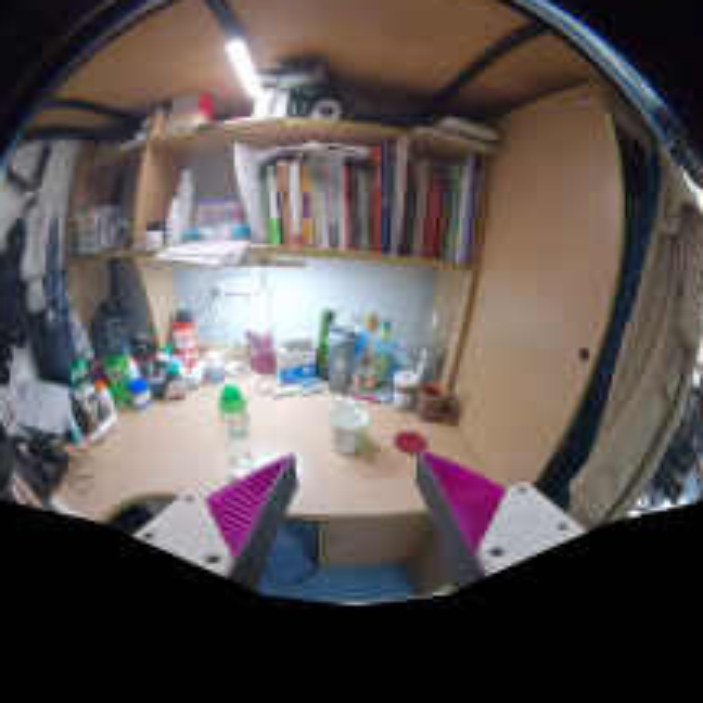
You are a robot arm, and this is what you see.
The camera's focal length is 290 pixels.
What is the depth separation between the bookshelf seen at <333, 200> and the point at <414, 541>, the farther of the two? 244 mm
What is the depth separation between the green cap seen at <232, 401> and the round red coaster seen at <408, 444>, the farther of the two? 246 mm
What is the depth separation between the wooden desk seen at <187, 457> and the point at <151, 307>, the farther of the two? 168 mm
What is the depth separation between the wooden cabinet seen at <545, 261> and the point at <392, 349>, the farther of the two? 505 mm
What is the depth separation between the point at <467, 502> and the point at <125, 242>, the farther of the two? 535 mm
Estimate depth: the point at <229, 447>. 519 mm
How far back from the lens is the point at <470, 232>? 676 mm
